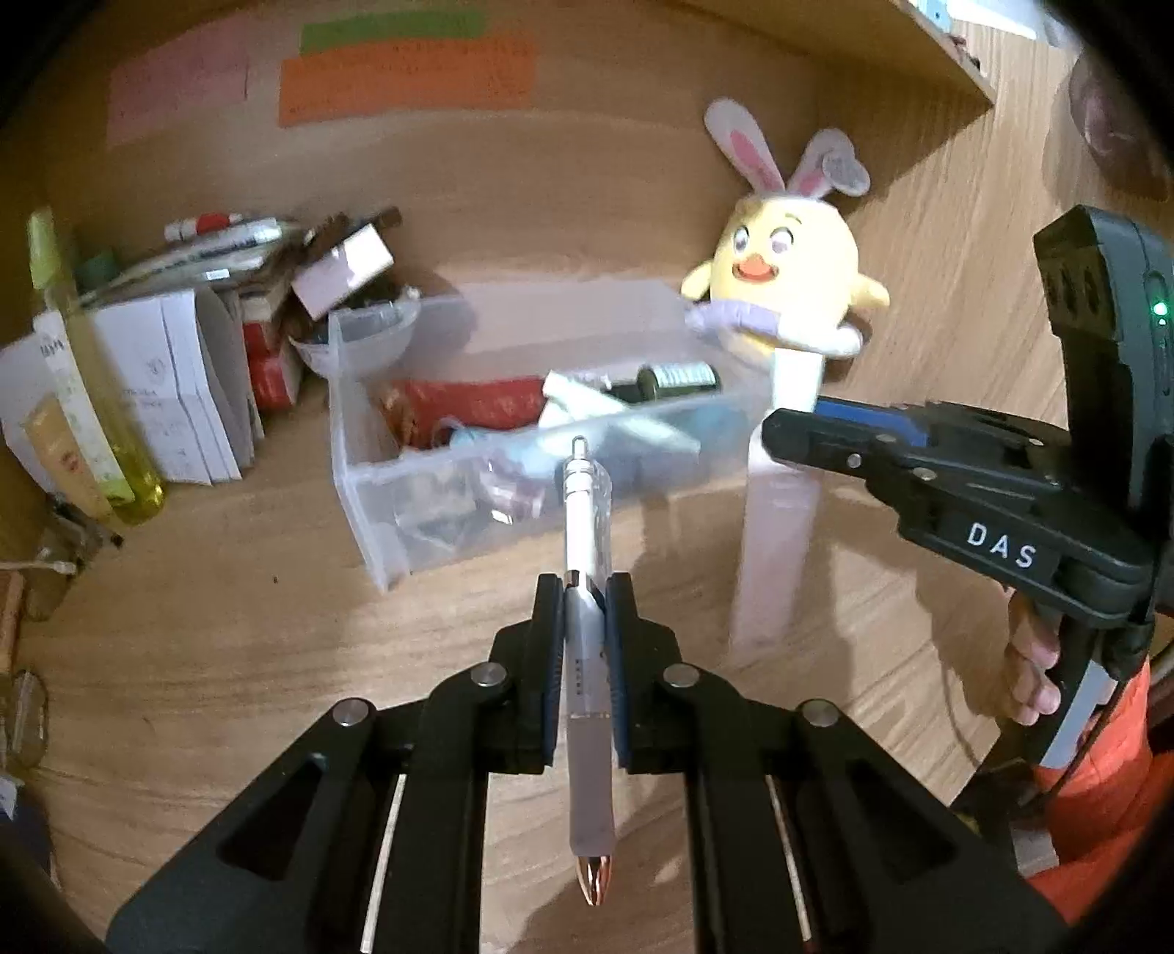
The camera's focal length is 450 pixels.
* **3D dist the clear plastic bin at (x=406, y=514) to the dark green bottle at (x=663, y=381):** 18.6cm.
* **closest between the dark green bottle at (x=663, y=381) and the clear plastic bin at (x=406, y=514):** The clear plastic bin.
